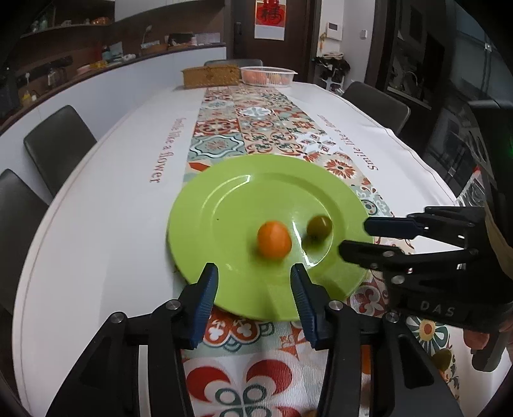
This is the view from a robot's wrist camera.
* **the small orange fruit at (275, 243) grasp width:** 2.9 cm
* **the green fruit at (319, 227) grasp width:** 2.6 cm
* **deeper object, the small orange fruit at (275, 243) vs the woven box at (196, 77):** the woven box
